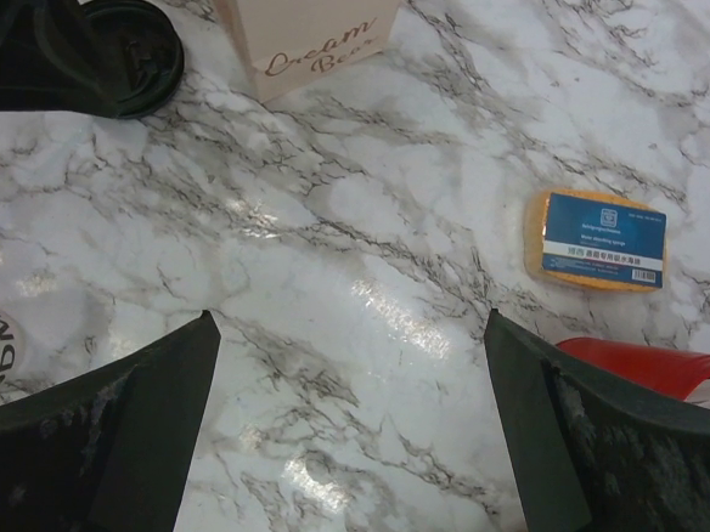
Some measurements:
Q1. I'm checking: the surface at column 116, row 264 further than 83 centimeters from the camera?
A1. no

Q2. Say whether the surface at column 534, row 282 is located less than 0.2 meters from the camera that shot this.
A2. no

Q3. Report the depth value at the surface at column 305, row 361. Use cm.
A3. Around 36.8 centimeters.

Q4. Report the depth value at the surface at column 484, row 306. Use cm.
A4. The depth is 38.4 centimeters.

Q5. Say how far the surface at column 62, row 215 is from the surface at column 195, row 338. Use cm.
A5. Around 29.3 centimeters.

